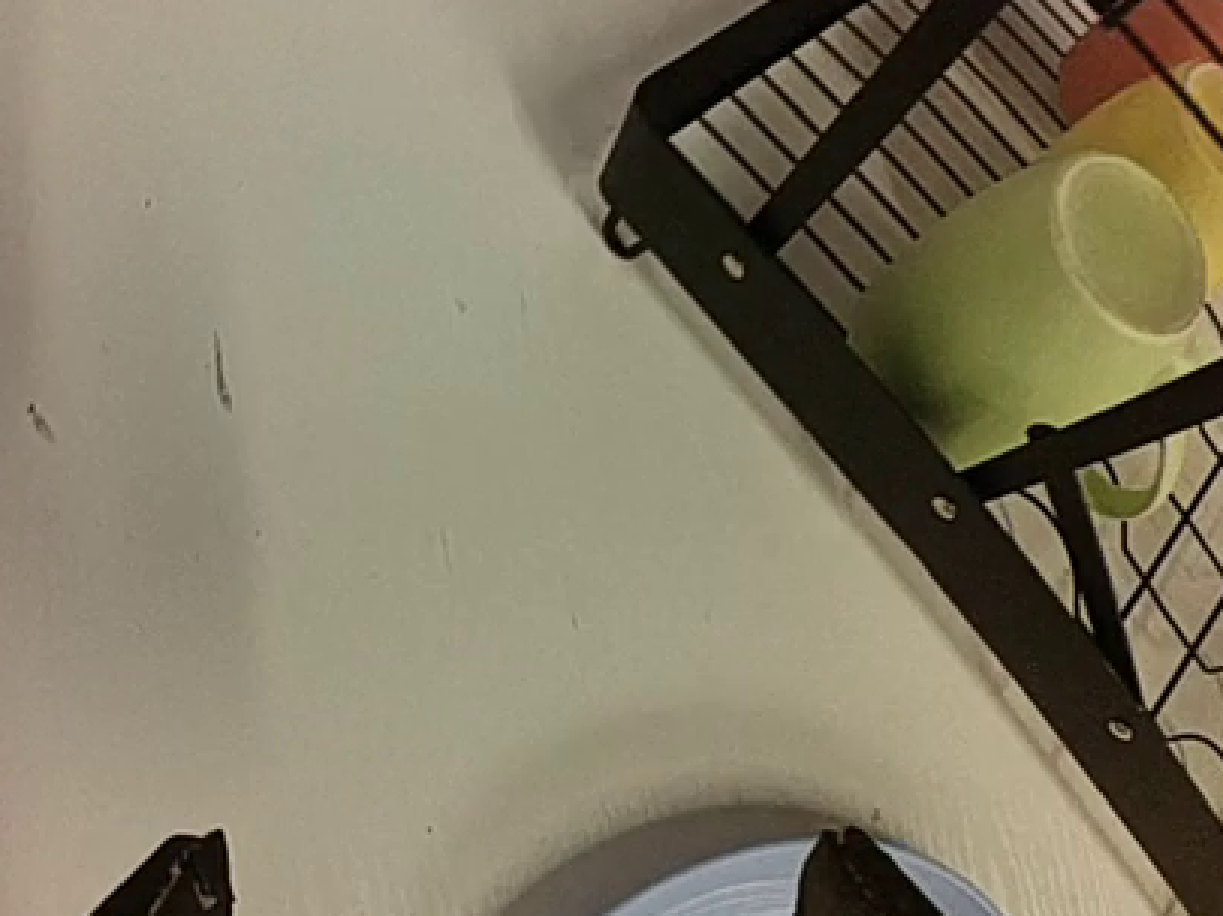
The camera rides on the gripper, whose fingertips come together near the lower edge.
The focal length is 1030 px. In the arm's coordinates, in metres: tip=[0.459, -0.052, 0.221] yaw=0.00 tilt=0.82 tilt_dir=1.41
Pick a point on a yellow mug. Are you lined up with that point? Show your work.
Yellow mug: pixel (1143, 125)
Going straight down, the gripper lands at: (390, 794)
Error right in the picture: about 0.218 m
Error up in the picture: about 0.188 m
Picture right, in the arm's axes = (cos(yaw), sin(yaw)) = (cos(0.00), sin(0.00)) = (1.000, 0.000)
Picture up, in the arm's axes = (-sin(yaw), cos(yaw)) = (0.000, 1.000)
Move = error right * picture right + error up * picture up = 0.218 * (1.000, 0.000) + 0.188 * (0.000, 1.000) = (0.218, 0.188) m
New position = tip + move = (0.459, -0.052) + (0.218, 0.188) = (0.677, 0.136) m
Distance to move = sqrt(0.218^2 + 0.188^2) = 0.288 m
Lined up (within 0.02 m)? 0.288 >= 0.02, so no
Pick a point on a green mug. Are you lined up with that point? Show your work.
Green mug: pixel (1043, 305)
Going straight down, the gripper lands at: (390, 794)
Error right in the picture: about 0.158 m
Error up in the picture: about 0.120 m
Picture right, in the arm's axes = (cos(yaw), sin(yaw)) = (cos(0.00), sin(0.00)) = (1.000, 0.000)
Picture up, in the arm's axes = (-sin(yaw), cos(yaw)) = (0.000, 1.000)
Move = error right * picture right + error up * picture up = 0.158 * (1.000, 0.000) + 0.120 * (0.000, 1.000) = (0.158, 0.120) m
New position = tip + move = (0.459, -0.052) + (0.158, 0.120) = (0.617, 0.068) m
Distance to move = sqrt(0.158^2 + 0.120^2) = 0.198 m
Lined up (within 0.02 m)? 0.198 >= 0.02, so no
